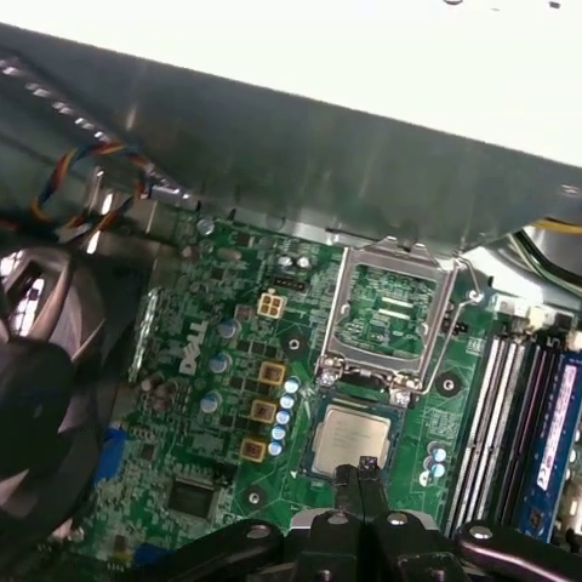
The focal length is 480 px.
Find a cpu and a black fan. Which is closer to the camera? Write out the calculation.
Cpu: at (352, 438), depth ≈ 22.0 cm
Black fan: at (3, 399), depth ≈ 11.8 cm
Depths: 11.8 < 22.0
Closer: black fan
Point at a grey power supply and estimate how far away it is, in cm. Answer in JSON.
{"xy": [366, 73], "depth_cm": 8.8}
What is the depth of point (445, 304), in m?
0.220
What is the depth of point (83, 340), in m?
0.165
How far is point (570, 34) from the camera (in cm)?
8.7
